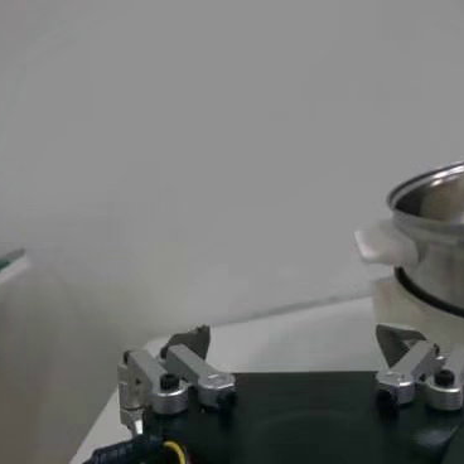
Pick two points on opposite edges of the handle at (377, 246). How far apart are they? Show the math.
Actual span ≈ 4.2 cm
Edge pixels: (359, 251), (409, 239)
Apparent span = √((409 - 359)² + (251 - 239)²) = 51 px
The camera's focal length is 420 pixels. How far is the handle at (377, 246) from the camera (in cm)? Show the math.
Depth = focal length × actual span / apparent span = 420 × 4.2 / 51 = 34.6 cm
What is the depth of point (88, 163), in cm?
66.3
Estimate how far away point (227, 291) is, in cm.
71.6
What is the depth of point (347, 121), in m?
0.634
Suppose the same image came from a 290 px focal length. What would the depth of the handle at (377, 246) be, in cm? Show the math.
Depth = focal length × actual span / apparent span = 290 × 4.2 / 51 = 23.9 cm
